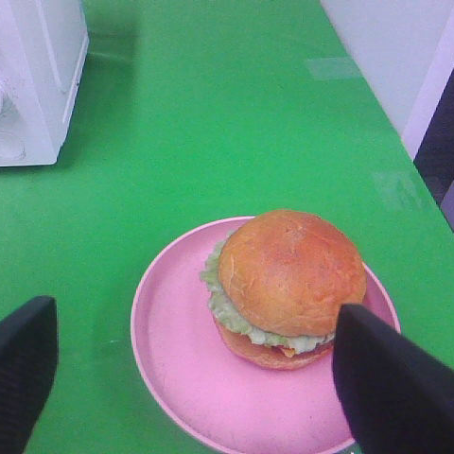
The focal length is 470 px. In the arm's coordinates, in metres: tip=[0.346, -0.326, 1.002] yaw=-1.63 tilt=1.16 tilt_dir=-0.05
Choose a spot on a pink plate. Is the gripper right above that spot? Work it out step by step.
Pink plate: pixel (182, 378)
Going straight down, the gripper lands: below the image
Error right in the image ≈ -0.013 m
Error up in the image ≈ 0.103 m
Image right, in the arm's axes = (cos(yaw), sin(yaw)) = (cos(-1.63), sin(-1.63)) = (-0.059, -0.998)
Image up, in the arm's axes = (-sin(yaw), cos(yaw)) = (0.998, -0.059)
Move = error right × image right + error up × image up = -0.013 × (-0.059, -0.998) + 0.103 × (0.998, -0.059) = (0.104, 0.007) m
New position = tip + move = (0.346, -0.326) + (0.104, 0.007) = (0.450, -0.319) m
Distance to move = √(0.104² + 0.007²) = 0.104 m
Lined up (within 0.02 m)? 0.104 ≥ 0.02, so no
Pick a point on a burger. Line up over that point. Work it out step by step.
Burger: pixel (288, 288)
Going straight down, the gripper lands: below the image
Error right in the image ≈ 0.058 m
Error up in the image ≈ 0.121 m
Image right, in the arm's axes = (cos(yaw), sin(yaw)) = (cos(-1.63), sin(-1.63)) = (-0.059, -0.998)
Image up, in the arm's axes = (-sin(yaw), cos(yaw)) = (0.998, -0.059)
Move = error right × image right + error up × image up = 0.058 × (-0.059, -0.998) + 0.121 × (0.998, -0.059) = (0.117, -0.065) m
New position = tip + move = (0.346, -0.326) + (0.117, -0.065) = (0.463, -0.391) m
Distance to move = √(0.117² + (-0.065)²) = 0.134 m
Lined up to begin with (within 0.02 m)? 0.134 ≥ 0.02, so no
